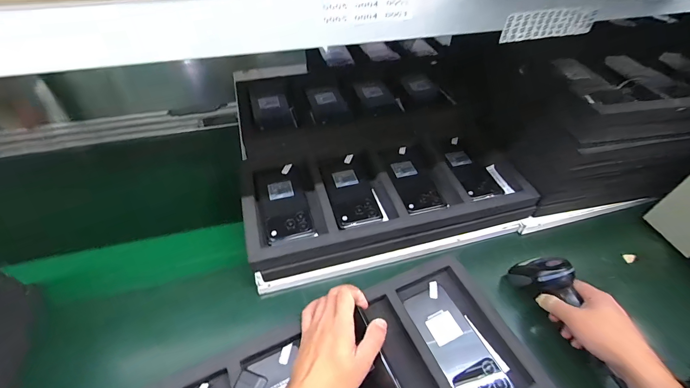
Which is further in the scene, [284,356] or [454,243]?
[454,243]

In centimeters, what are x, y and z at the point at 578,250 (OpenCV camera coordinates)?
(42.8, 10.4, 59.1)

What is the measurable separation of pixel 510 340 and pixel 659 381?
5.63 inches

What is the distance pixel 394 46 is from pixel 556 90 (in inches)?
17.39

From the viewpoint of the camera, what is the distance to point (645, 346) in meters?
0.359

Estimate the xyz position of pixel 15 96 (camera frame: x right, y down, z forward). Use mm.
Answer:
(-1175, -348, 1152)

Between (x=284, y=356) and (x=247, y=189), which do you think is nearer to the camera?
(x=284, y=356)

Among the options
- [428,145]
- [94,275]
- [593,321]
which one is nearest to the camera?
[593,321]

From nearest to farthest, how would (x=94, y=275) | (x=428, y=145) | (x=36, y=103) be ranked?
(x=94, y=275) < (x=428, y=145) < (x=36, y=103)

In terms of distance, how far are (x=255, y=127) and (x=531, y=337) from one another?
577 millimetres

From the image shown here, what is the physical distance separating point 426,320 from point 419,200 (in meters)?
0.186

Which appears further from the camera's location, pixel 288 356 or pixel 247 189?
pixel 247 189

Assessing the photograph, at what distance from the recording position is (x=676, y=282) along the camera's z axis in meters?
0.483

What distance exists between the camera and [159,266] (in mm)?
513

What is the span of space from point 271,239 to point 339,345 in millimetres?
182

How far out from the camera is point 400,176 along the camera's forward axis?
57.6cm

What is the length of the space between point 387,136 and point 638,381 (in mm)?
484

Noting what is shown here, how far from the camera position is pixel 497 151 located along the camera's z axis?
1.989 feet

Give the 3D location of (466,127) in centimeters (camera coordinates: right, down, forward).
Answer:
(25.1, -13.7, 66.5)

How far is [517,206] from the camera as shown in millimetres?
523

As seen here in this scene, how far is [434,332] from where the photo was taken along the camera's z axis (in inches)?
17.60

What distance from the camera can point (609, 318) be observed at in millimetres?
390

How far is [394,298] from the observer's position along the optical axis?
466mm
